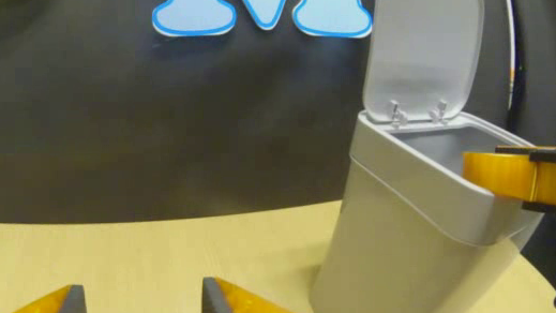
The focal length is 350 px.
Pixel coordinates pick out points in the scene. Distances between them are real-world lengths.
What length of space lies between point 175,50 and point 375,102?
0.30m

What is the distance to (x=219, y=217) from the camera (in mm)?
630

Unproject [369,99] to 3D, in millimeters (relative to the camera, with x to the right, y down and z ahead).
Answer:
(107, -68, 376)

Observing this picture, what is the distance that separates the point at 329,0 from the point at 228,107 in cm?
27.6

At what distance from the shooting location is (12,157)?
0.43 m

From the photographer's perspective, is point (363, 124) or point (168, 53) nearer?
point (363, 124)

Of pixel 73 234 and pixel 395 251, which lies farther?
pixel 73 234

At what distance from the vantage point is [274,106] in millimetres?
569

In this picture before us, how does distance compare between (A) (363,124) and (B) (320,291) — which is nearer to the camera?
(A) (363,124)

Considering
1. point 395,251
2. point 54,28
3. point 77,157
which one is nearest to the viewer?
point 395,251

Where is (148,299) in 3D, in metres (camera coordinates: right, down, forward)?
(-0.162, 0.232, 0.420)

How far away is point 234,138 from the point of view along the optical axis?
22.23 inches

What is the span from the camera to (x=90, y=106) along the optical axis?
0.45 metres

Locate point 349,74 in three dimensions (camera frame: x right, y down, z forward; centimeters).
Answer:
(13.7, -15.8, 59.6)

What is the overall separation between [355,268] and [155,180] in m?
0.36

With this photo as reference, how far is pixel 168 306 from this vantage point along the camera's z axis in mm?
419

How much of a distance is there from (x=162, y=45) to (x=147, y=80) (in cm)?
6.6

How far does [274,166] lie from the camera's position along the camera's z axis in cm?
61.9

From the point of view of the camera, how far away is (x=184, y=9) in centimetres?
45.1

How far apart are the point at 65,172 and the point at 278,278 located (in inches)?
15.66

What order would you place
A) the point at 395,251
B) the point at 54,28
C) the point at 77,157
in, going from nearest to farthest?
the point at 395,251 → the point at 54,28 → the point at 77,157

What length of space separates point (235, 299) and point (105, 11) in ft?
1.55

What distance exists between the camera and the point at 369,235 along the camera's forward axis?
1.177 feet
